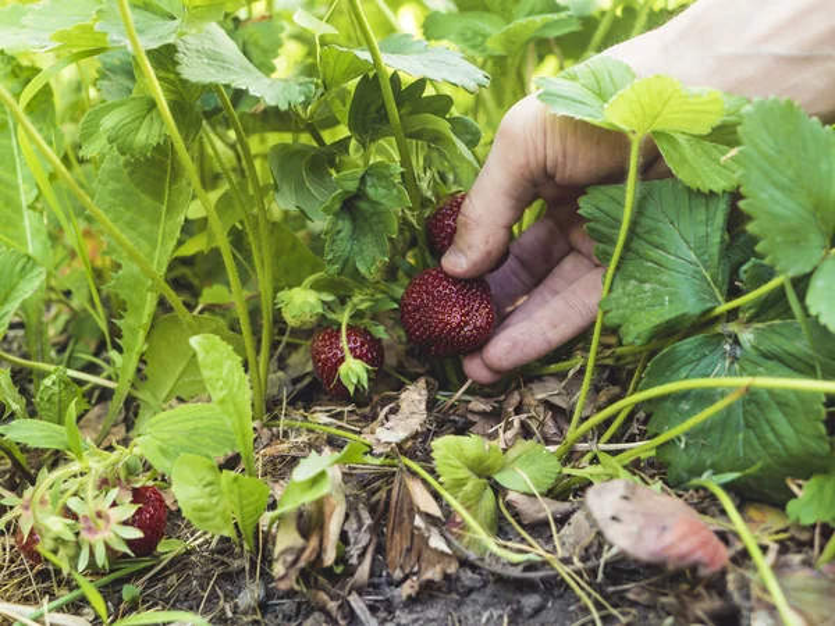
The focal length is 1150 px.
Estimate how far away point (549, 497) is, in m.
0.345
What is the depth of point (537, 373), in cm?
39.6
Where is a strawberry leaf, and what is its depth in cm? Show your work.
Position in the image: (739, 426)
Opposite edges: (649, 366), (820, 470)
Apparent span = √((820 − 649)² + (470 − 366)²) = 200 px
Actual span ≈ 5.7 cm
Depth = focal length × actual span ÷ apparent span = 1150 × 5.7 ÷ 200 = 32.8 cm
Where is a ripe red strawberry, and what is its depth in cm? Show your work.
Position in the image: (447, 313)
Opposite edges: (401, 305), (494, 320)
Apparent span = √((494 − 401)² + (320 − 305)²) = 94 px
Actual span ≈ 3.2 cm
Depth = focal length × actual span ÷ apparent span = 1150 × 3.2 ÷ 94 = 39.1 cm
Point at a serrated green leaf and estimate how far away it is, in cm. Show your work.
Position in the image: (149, 231)
Opposite edges: (116, 409), (160, 145)
Apparent span = √((160 − 116)² + (409 − 145)²) = 268 px
Actual span ≈ 9.6 cm
Depth = focal length × actual span ÷ apparent span = 1150 × 9.6 ÷ 268 = 41.2 cm
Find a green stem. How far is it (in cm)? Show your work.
Position in the image: (262, 227)
Opposite edges: (217, 85), (265, 388)
Apparent span = √((265 − 217)² + (388 − 85)²) = 307 px
Actual span ≈ 10.6 cm
Depth = focal length × actual span ÷ apparent span = 1150 × 10.6 ÷ 307 = 39.7 cm
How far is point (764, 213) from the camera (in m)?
0.308
